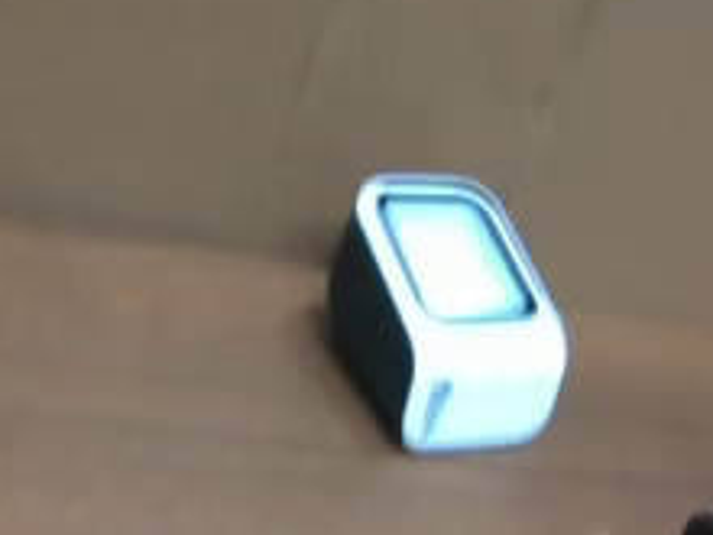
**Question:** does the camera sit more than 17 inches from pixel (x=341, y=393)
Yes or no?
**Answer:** Yes.

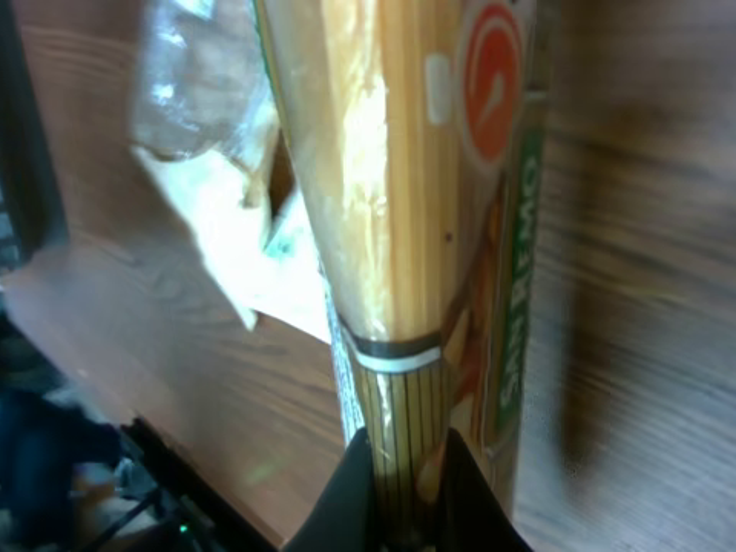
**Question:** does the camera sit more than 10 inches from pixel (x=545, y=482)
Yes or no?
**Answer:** No.

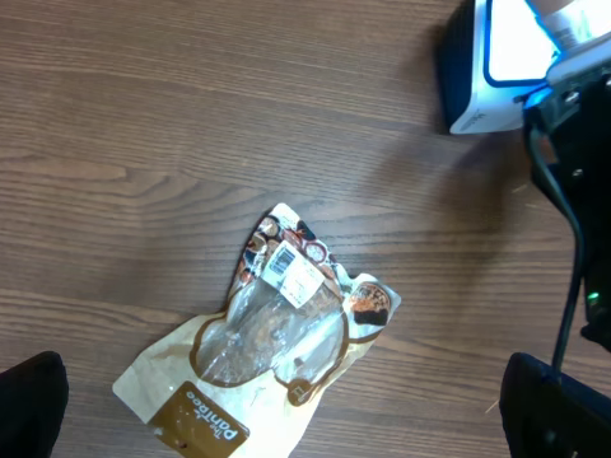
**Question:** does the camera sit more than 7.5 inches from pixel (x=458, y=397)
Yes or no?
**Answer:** Yes.

